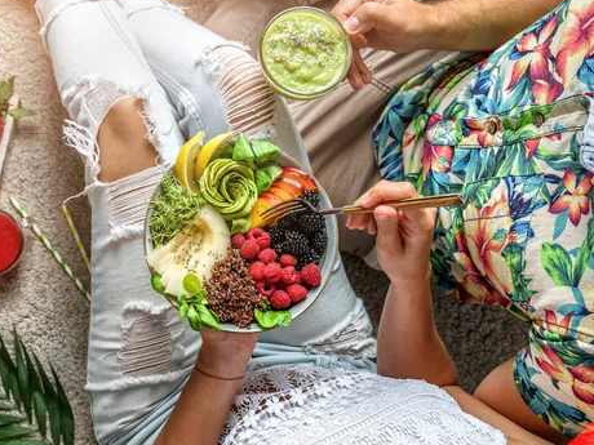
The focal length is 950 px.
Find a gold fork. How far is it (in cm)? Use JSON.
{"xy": [359, 210], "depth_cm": 93.3}
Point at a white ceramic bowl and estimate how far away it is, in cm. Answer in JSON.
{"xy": [323, 263], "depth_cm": 96.1}
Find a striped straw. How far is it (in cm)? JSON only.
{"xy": [49, 247], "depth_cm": 128.0}
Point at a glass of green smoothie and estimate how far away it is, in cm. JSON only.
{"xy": [305, 53], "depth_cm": 102.3}
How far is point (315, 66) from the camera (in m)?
1.02
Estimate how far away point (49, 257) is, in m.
1.30
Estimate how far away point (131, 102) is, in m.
1.06
